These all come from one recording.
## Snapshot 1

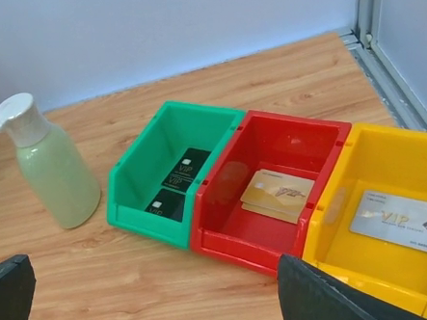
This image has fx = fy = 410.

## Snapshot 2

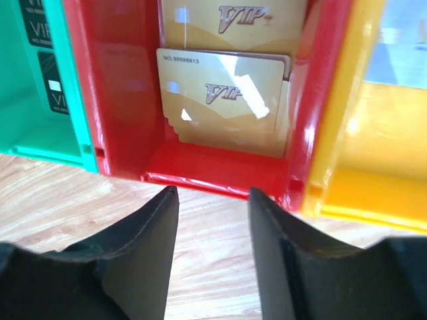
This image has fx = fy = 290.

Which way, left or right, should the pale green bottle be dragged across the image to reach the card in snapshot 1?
Right.
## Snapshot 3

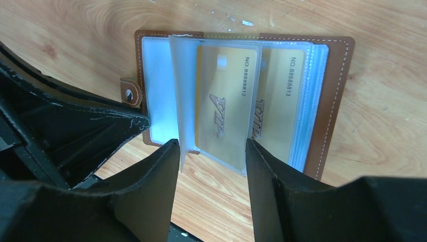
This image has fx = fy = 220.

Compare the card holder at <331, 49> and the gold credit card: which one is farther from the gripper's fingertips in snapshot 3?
The card holder.
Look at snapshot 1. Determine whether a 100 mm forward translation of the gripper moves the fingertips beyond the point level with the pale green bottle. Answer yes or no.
No.
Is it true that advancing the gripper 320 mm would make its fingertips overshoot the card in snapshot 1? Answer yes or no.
Yes.
